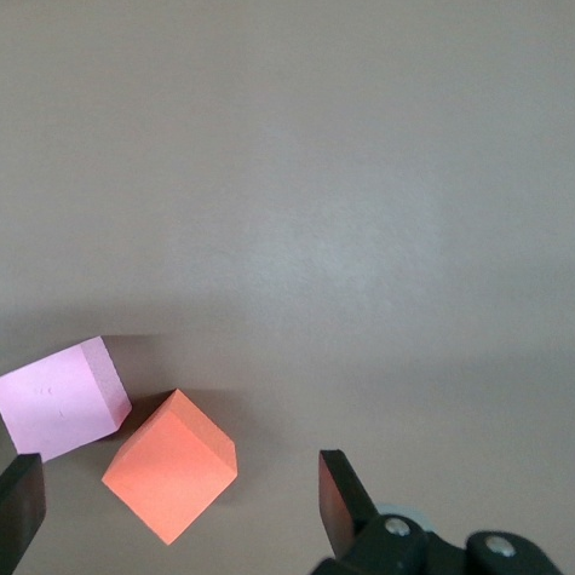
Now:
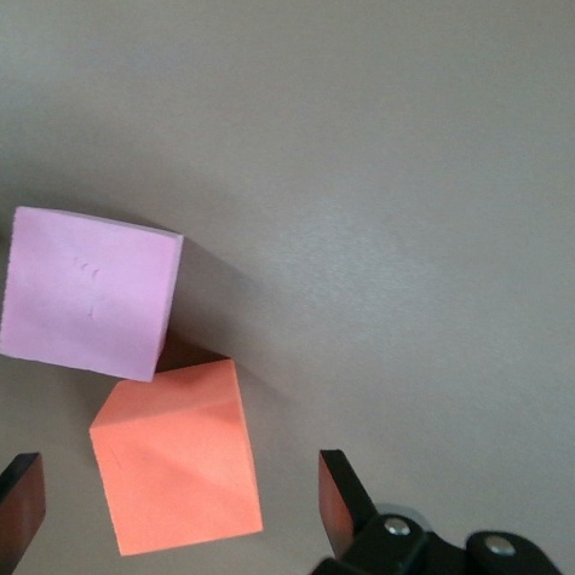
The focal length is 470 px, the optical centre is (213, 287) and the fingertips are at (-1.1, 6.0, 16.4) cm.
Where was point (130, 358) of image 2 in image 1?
[97, 424]
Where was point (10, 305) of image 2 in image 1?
[16, 439]
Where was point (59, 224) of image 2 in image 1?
[15, 377]
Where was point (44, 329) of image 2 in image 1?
[41, 439]
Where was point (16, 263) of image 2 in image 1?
[5, 413]
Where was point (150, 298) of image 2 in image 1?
[86, 384]
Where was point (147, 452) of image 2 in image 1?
[141, 472]
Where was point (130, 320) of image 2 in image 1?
[83, 403]
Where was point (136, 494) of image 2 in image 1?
[151, 501]
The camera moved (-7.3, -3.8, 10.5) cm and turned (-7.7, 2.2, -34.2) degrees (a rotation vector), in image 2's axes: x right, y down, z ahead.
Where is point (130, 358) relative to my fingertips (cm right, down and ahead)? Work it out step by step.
Same point in image 1: (97, 424)
Lens distortion: small
Without the rotation = (97, 424) rotated by (7.7, -2.2, 34.2) degrees = (42, 270)
Disparity in x = 42 − 130 = -88 px
Pixels from centre = 42 − 213 = -171 px
Depth = (focal length × move right − pixels from centre × move ahead) ÷ disparity = (470 × (-7.3) − (-171) × 10.5) ÷ (-88) = (-3431 − (-1795.5)) ÷ (-88) = -1635.5 ÷ (-88) = 18.6 cm
Right of the camera = (x − centre x) × depth ÷ focal length = (130 − 213) × 18.6 ÷ 470 = -3.3 cm
Down from the camera = (y − centre y) × depth ÷ focal length = (358 − 287) × 18.6 ÷ 470 = 2.8 cm
From the fingertips = (right, down, depth) − fingertips = (-3.3, 2.8, 18.6) − (-1.1, 6.0, 16.4) = (-2.2, -3.2, 2.2) cm
Would the fingertips close on that exact spot? no
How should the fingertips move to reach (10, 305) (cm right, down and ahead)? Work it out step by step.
Same point in image 1: (16, 439)
Lens distortion: small
Without the rotation = (16, 439) rotated by (7.7, -2.2, 34.2) degrees = (-35, 237)
Disparity in y = 237 − 305 = -68 px
Pixels from centre = 237 − 287 = -50 px
Depth = (focal length × move down − pixels from centre × move ahead) ÷ disparity = (470 × (-3.8) − (-50) × 10.5) ÷ (-68) = (-1786 − (-525)) ÷ (-68) = -1261 ÷ (-68) = 18.5 cm
Right of the camera = (x − centre x) × depth ÷ focal length = (10 − 213) × 18.5 ÷ 470 = -8.0 cm
Down from the camera = (y − centre y) × depth ÷ focal length = (305 − 287) × 18.5 ÷ 470 = 0.7 cm
From the fingertips = (right, down, depth) − fingertips = (-8.0, 0.7, 18.5) − (-1.1, 6.0, 16.4) = (-6.9, -5.3, 2.1) cm
Would the fingertips close on that exact spot? no
